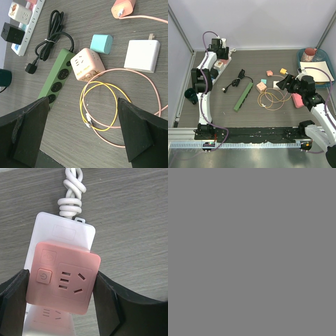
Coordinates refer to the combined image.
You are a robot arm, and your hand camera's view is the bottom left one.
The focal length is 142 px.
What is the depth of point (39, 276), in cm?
12.1
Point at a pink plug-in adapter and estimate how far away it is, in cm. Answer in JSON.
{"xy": [63, 276], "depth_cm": 12.3}
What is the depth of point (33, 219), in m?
0.208
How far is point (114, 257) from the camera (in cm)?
21.4
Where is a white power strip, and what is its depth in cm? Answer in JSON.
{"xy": [67, 229], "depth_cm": 17.2}
